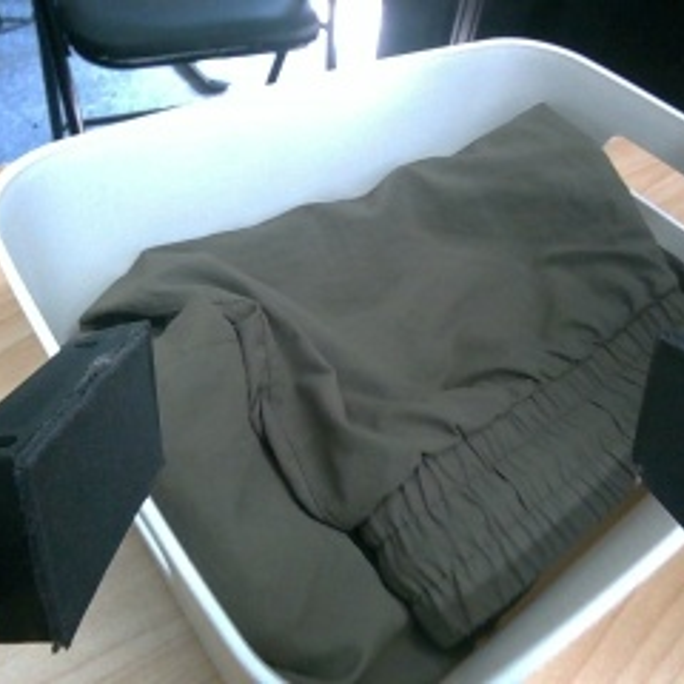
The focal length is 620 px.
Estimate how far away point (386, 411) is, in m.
0.207
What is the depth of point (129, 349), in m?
0.087
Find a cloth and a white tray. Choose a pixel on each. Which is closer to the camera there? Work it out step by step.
Cloth: at (446, 309), depth ~ 27.6 cm
White tray: at (180, 175), depth ~ 23.5 cm
Comparison: 23.5 < 27.6
Closer to the camera: white tray
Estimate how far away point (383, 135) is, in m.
0.288
